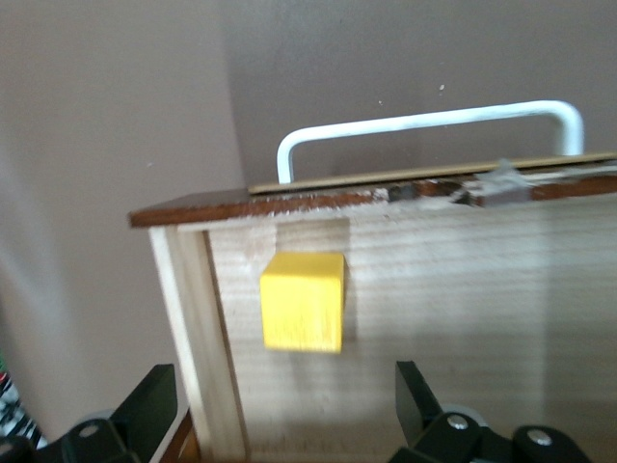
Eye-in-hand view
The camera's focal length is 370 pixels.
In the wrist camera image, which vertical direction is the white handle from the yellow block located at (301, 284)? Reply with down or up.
up
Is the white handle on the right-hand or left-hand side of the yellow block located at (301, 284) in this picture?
right
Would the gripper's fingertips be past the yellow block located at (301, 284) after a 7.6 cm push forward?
yes
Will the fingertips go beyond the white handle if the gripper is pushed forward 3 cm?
no
